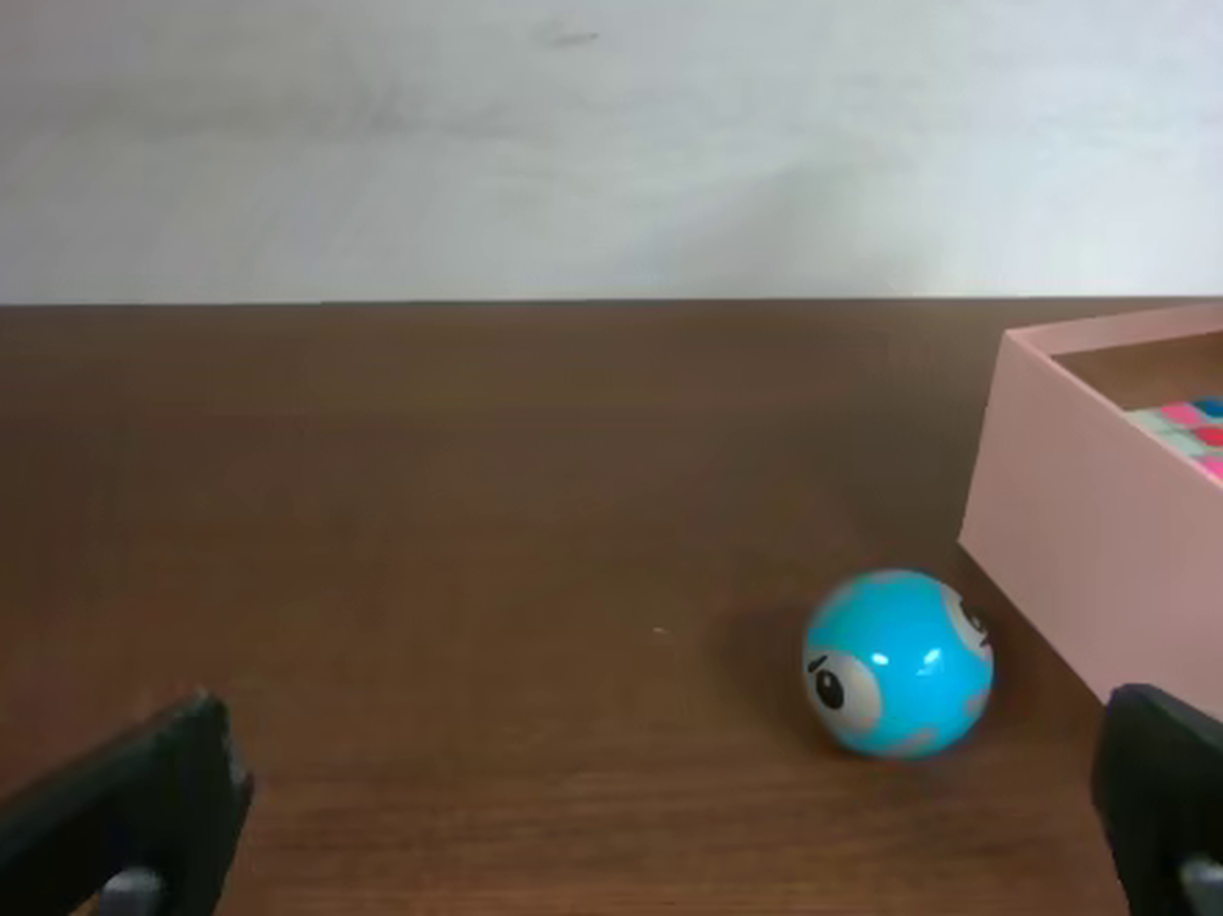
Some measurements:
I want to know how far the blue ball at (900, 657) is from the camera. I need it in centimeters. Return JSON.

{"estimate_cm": 26.5}

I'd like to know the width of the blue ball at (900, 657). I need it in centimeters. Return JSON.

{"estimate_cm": 5.6}

